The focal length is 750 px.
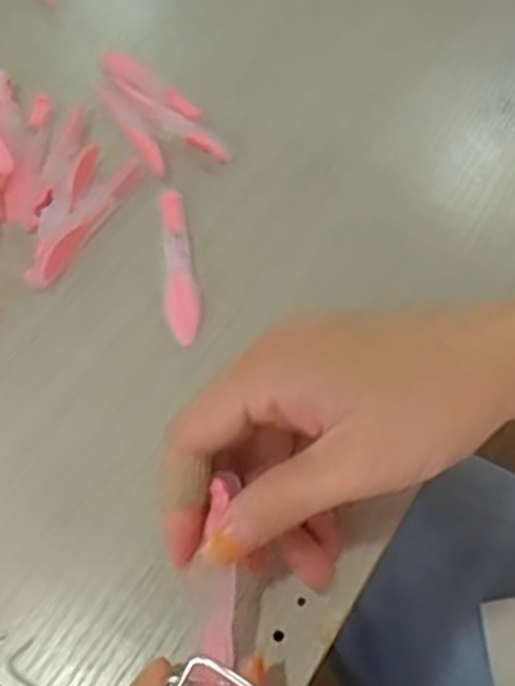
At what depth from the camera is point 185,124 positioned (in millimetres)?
378

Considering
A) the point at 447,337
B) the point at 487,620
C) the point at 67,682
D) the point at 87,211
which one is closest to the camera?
the point at 447,337

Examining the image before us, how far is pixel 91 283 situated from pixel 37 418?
63 mm

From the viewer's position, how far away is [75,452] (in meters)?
0.313

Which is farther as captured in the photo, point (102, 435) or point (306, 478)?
point (102, 435)

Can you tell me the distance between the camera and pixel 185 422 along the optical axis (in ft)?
0.822

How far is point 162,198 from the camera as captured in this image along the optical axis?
0.363 m

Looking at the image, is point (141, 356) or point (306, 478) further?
point (141, 356)

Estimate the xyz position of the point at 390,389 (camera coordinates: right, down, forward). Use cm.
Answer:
(4.1, 1.4, 23.4)

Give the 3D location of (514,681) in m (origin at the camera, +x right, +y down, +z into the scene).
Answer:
(0.140, 0.180, 0.429)

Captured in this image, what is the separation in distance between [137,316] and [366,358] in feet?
0.427

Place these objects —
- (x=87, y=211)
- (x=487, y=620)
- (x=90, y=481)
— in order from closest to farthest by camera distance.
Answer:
1. (x=90, y=481)
2. (x=87, y=211)
3. (x=487, y=620)

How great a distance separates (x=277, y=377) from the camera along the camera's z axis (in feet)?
0.802

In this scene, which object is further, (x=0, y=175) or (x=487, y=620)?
(x=487, y=620)

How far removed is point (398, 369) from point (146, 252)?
0.158m

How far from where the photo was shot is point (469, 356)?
232 mm

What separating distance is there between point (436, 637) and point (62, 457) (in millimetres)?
267

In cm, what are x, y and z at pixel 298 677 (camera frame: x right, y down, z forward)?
(1.5, 11.0, 27.1)

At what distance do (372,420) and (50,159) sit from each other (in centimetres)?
22.5

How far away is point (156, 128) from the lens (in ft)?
1.238

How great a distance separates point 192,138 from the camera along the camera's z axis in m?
0.375

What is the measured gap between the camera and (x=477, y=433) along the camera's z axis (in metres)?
0.238

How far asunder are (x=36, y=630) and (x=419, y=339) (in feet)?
0.549
